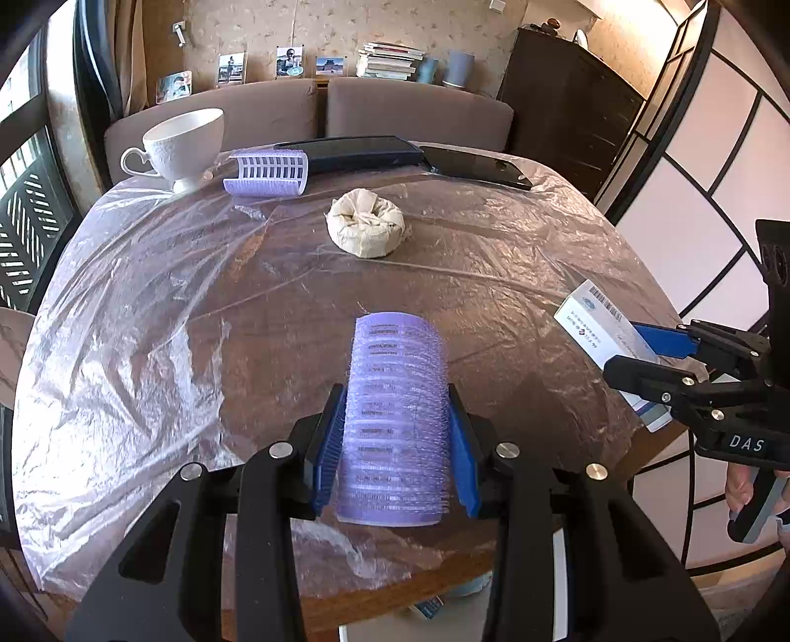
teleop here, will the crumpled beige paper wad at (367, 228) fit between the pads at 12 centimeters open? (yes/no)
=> Yes
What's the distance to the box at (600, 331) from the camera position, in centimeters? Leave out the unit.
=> 13.0
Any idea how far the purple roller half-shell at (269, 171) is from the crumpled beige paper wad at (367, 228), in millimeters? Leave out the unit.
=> 113
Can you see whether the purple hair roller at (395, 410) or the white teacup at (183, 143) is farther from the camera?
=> white teacup
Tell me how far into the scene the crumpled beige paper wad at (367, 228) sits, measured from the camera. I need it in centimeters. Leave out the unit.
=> 19.7
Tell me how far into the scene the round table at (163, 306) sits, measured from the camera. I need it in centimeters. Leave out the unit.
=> 15.7
